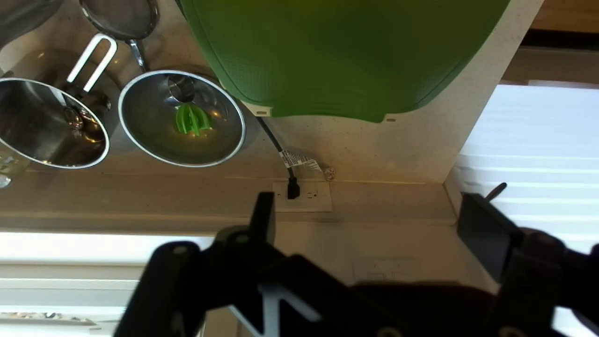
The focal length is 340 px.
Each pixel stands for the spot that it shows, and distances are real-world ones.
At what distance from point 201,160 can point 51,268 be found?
39.8cm

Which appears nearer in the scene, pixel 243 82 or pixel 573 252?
pixel 573 252

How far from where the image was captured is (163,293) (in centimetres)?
8.9

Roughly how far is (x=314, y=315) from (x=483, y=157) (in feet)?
3.45

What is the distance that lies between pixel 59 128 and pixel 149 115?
0.16 meters

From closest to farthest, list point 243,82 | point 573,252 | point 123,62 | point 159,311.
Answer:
1. point 159,311
2. point 573,252
3. point 243,82
4. point 123,62

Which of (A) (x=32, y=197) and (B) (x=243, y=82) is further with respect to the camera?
(A) (x=32, y=197)

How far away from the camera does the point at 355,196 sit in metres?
0.78

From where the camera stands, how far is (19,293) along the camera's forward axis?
687 mm

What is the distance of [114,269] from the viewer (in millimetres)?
690

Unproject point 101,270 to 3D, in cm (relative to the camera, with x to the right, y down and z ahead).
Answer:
(-40.1, 20.2, 68.9)

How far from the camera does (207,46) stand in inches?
11.75

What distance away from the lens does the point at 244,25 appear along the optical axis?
0.927 ft

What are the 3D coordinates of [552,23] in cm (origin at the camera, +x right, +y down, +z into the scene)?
(113.4, -66.3, 155.4)

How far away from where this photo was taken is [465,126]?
0.68 m

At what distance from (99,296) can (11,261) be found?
0.19 meters

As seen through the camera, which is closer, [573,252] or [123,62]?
[573,252]

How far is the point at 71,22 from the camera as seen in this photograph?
0.50 metres

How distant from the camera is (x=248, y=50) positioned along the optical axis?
299 mm

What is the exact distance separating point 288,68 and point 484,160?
860 millimetres

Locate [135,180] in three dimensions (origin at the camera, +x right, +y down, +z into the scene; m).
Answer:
(-0.351, 0.023, 0.726)

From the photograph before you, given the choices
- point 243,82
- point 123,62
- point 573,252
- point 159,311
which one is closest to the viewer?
point 159,311

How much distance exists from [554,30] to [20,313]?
214.6 centimetres
